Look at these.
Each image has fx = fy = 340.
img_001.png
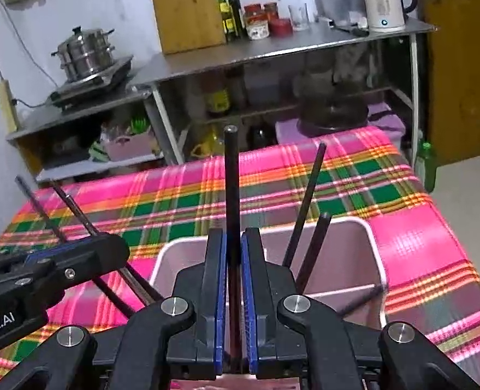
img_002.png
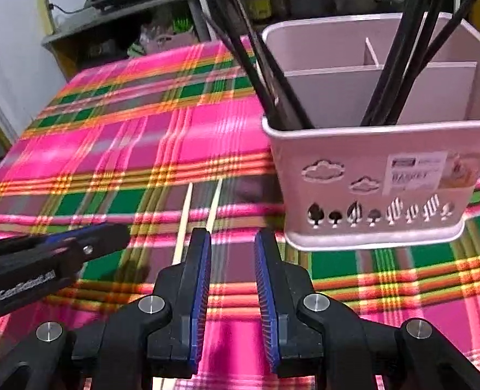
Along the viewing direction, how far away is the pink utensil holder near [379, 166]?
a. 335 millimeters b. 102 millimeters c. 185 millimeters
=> c
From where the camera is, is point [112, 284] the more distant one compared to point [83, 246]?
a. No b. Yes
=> b
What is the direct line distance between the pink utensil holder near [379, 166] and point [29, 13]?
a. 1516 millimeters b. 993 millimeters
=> a
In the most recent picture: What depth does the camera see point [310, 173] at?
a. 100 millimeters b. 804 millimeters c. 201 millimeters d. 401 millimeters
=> c
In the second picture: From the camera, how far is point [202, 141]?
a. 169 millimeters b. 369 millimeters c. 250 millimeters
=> b
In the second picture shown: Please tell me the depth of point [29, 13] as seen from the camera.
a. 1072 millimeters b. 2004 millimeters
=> a
